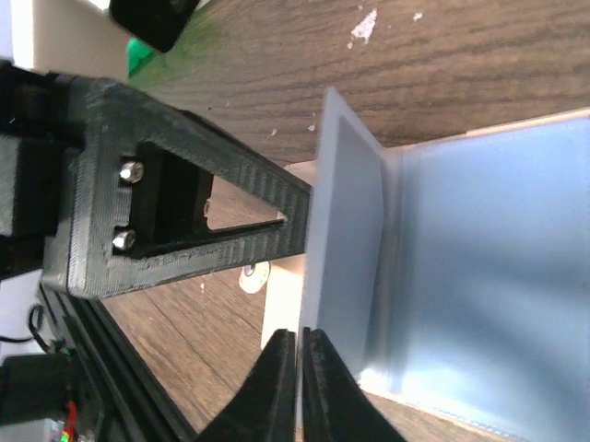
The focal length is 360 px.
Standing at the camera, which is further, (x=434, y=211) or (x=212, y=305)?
(x=212, y=305)

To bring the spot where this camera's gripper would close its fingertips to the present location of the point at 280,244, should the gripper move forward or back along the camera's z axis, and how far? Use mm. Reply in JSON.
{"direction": "forward", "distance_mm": 23}

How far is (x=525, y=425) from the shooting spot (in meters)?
0.11

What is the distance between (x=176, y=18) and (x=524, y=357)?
0.564 ft

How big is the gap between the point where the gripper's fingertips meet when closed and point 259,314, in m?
0.11

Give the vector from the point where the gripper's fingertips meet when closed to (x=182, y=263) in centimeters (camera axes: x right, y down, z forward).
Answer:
(-3.7, -2.1, 1.9)

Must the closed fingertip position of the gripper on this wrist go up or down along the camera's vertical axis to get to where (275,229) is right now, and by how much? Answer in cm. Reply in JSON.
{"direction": "up", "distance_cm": 3.2}

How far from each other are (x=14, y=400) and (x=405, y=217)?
37.8cm

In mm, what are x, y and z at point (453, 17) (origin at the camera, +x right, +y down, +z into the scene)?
(69, -88, 154)

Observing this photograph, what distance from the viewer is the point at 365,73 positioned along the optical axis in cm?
18.3

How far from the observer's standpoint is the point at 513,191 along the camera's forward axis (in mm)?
121

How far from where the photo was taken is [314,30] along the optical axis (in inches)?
8.57

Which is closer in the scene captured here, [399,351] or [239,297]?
[399,351]

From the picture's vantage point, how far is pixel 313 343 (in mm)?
82

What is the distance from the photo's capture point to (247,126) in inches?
9.81

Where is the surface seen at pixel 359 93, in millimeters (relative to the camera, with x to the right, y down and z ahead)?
(34, -65, 184)

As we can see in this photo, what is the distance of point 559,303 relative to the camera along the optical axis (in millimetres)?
106

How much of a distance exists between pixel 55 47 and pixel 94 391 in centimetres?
30.9

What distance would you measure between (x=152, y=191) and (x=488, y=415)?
0.13 meters

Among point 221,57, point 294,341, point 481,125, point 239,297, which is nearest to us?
point 294,341

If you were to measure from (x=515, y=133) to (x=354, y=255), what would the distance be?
70 millimetres

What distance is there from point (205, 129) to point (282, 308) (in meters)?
0.11

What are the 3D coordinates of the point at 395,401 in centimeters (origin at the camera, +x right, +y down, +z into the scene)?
(4.0, 7.1, 14.1)

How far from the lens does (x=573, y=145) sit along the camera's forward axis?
10.9cm

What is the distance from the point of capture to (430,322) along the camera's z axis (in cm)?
13.4

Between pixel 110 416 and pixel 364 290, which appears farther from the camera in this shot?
pixel 110 416

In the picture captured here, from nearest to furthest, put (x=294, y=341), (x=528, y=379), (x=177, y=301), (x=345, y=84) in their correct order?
1. (x=294, y=341)
2. (x=528, y=379)
3. (x=345, y=84)
4. (x=177, y=301)
